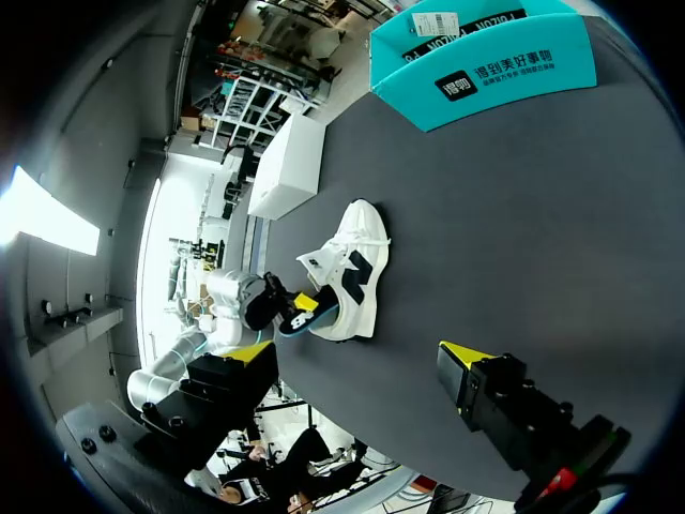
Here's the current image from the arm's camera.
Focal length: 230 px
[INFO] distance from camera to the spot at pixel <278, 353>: 32.2 inches.
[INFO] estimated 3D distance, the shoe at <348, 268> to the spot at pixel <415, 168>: 9.3 inches.
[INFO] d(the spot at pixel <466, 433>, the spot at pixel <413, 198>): 16.9 inches.
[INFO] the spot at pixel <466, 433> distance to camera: 10.0 inches.
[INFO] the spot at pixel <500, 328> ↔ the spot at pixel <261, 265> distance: 43.1 inches.
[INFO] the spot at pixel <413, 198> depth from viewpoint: 16.0 inches.
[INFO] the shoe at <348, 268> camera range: 16.0 inches.
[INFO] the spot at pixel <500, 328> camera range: 10.2 inches.
